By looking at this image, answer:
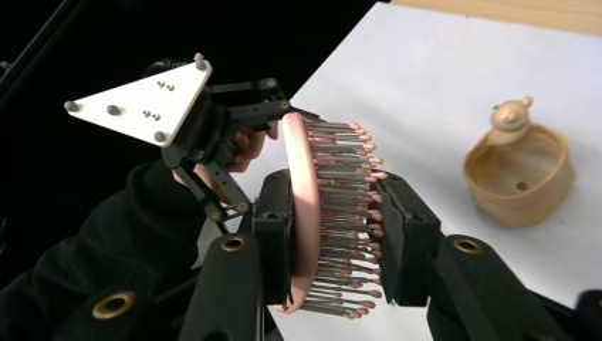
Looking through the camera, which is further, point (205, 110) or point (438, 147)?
point (438, 147)

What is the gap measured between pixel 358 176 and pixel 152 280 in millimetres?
330

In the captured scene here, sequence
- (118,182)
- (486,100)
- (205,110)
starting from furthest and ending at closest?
(118,182) > (486,100) > (205,110)

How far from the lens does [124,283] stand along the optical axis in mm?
334

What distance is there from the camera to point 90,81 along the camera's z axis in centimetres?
91.0

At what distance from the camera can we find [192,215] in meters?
0.345

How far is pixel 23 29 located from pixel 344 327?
1.023 m

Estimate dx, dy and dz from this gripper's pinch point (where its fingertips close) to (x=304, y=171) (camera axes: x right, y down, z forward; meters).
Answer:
(-0.008, -0.006, -0.025)

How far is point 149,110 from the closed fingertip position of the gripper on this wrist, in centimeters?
14.8

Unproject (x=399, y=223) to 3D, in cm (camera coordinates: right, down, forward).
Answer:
(2.4, 1.3, 7.6)

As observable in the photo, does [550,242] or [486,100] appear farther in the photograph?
[486,100]

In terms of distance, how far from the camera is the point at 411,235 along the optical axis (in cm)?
7.2

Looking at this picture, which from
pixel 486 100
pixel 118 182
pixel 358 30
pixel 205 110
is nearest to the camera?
pixel 205 110

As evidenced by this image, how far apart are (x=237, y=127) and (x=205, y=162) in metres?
0.040

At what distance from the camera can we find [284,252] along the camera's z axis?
0.242 ft

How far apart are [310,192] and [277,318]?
1.207 feet

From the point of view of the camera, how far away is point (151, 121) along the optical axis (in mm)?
202

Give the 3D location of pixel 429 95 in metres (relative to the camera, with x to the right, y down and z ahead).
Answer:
(0.179, -0.103, 0.427)

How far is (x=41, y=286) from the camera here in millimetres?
327

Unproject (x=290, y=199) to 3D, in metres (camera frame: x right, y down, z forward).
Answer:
(-0.003, 0.008, 0.085)

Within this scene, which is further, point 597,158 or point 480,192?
point 597,158

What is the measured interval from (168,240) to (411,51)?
441 millimetres

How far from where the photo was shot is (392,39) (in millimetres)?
523

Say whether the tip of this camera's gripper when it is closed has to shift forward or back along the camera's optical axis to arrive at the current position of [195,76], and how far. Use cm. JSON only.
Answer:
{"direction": "forward", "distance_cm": 9.1}

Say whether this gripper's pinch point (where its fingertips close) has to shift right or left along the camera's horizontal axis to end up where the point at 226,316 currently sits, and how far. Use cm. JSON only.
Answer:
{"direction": "left", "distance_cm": 2.1}

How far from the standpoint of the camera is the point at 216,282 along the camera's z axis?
5.7 centimetres

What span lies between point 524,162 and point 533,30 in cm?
20.8
